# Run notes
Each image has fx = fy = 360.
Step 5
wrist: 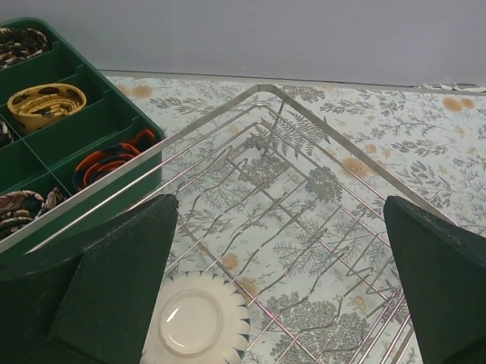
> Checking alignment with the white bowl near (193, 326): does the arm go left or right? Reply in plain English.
To center on the white bowl near (193, 326), the arm must translate left.
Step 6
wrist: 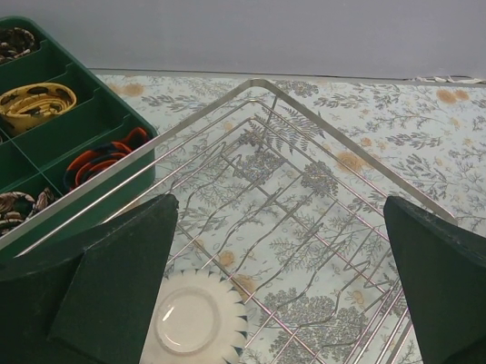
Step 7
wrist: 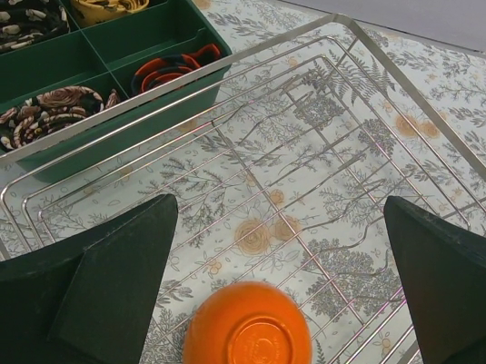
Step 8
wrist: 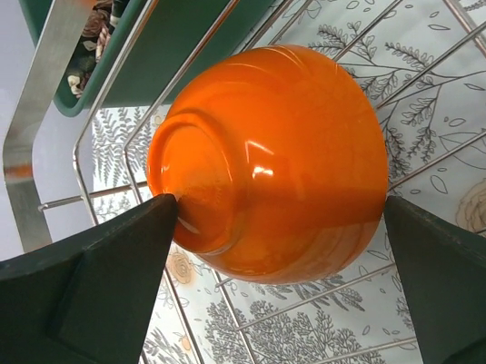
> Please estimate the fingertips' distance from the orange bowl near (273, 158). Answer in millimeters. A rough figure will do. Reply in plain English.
The gap between the jaw tips and the orange bowl near (273, 158) is about 39 millimeters.
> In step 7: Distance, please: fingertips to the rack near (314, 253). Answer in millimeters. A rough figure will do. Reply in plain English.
The rack near (314, 253) sits 275 millimeters from the gripper's fingertips.
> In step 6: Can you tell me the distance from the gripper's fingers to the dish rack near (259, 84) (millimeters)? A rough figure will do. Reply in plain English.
The distance from the fingertips to the dish rack near (259, 84) is 332 millimeters.
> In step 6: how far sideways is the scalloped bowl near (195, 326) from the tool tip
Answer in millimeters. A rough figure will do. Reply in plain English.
To line the gripper up with the scalloped bowl near (195, 326), it needs to move 74 millimeters left.
